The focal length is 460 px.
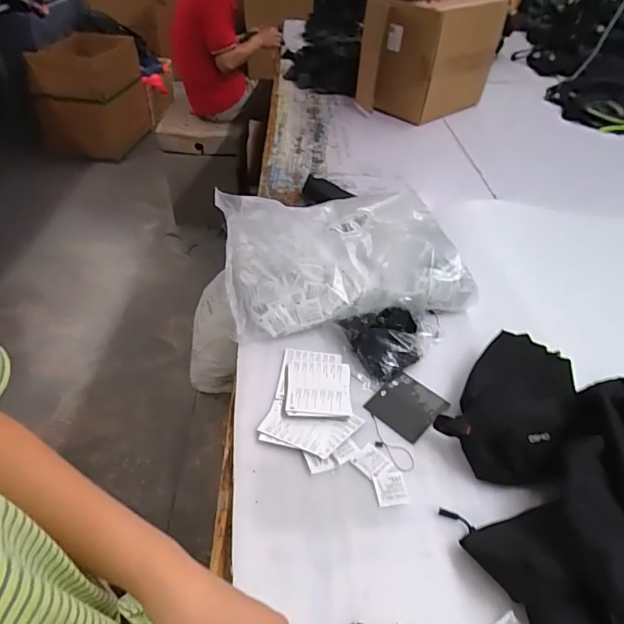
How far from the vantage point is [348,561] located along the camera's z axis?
516mm

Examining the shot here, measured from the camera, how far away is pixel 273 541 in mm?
532

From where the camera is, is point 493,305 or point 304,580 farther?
point 493,305

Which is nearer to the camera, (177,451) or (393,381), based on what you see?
(393,381)

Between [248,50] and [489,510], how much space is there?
2.430 m

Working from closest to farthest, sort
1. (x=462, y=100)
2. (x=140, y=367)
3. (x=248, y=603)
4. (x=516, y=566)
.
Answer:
(x=248, y=603), (x=516, y=566), (x=140, y=367), (x=462, y=100)

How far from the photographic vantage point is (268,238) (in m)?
0.862

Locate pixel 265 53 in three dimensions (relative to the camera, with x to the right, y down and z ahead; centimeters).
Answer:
(-25.4, -139.9, 249.7)

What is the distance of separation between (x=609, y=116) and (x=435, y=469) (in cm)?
186.0

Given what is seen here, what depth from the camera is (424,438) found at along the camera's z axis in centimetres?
64.2

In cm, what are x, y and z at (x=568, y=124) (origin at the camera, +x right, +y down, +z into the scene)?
(103.2, -75.5, 186.9)

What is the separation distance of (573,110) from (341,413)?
1.845 metres

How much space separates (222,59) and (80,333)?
147.4 centimetres

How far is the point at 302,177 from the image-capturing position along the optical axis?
1263mm

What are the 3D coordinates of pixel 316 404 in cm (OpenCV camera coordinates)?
(0.6, 13.2, 66.3)

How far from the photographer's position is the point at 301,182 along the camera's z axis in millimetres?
1244

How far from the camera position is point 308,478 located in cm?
58.9

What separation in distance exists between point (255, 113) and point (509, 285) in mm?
2013

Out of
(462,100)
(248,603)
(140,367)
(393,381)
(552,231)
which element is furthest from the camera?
(462,100)

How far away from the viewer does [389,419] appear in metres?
0.667

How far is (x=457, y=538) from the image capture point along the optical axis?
0.543 meters

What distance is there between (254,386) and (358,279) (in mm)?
257

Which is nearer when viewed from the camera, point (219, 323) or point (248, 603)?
point (248, 603)
